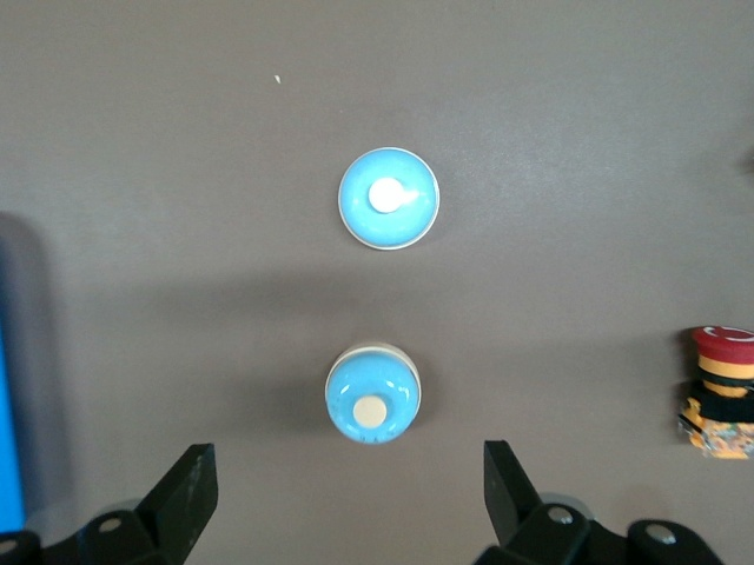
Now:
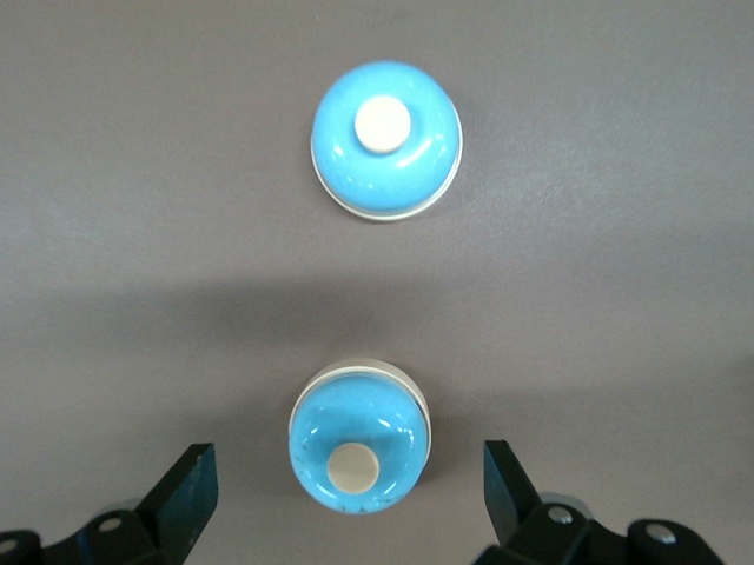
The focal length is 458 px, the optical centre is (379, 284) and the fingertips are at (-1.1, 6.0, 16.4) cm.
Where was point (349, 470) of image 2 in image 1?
[367, 413]
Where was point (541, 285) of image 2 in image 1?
[495, 291]
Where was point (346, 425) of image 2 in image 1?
[365, 385]
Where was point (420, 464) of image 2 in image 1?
[413, 410]
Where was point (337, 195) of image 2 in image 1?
[356, 234]
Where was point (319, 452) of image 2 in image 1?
[348, 402]
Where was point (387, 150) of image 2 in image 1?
[389, 211]
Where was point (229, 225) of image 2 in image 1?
[280, 249]
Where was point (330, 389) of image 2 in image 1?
[354, 362]
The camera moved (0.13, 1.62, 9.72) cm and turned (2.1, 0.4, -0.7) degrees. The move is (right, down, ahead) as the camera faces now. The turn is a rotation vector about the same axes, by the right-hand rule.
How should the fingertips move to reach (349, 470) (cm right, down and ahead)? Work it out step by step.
In image 1: (367, 413)
Lens distortion: small
Without the rotation = (367, 413) rotated by (-2.1, -0.4, 0.7) degrees = (362, 431)
Shift in y = 431 − 470 = -39 px
Pixels from centre = 431 − 284 = 147 px
Depth = (focal length × move down − pixels from centre × move ahead) / shift = (458 × 1.62 − 147 × 9.72) / (-39) = (741.96 − 1428.84) / (-39) = -686.88 / (-39) = 17.6 cm
Right of the camera = (x − centre x) × depth / focal length = (349 − 379) × 17.6 / 458 = -1.2 cm
Down from the camera = (y − centre y) × depth / focal length = (470 − 284) × 17.6 / 458 = 7.1 cm
Offset = (right, down, depth) − fingertips = (-1.2, 7.1, 17.6) − (-1.1, 6.0, 16.4) = (-0.1, 1.1, 1.2) cm
Between the fingers? maybe
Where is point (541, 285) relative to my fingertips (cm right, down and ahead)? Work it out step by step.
In image 1: (495, 291)
Lens distortion: small
Without the rotation = (495, 291) rotated by (-2.1, -0.4, 0.7) degrees = (492, 309)
Shift in x = 492 − 541 = -49 px
Pixels from centre = 492 − 379 = 113 px
Depth = (focal length × move right − pixels from centre × move ahead) / shift = (458 × 0.13 − 113 × 9.72) / (-49) = (59.54 − 1098.36) / (-49) = -1038.82 / (-49) = 21.2 cm
Right of the camera = (x − centre x) × depth / focal length = (541 − 379) × 21.2 / 458 = 7.5 cm
Down from the camera = (y − centre y) × depth / focal length = (285 − 284) × 21.2 / 458 = 0.0 cm
Offset = (right, down, depth) − fingertips = (7.5, 0.0, 21.2) − (-1.1, 6.0, 16.4) = (8.6, -6.0, 4.8) cm
Between the fingers? no
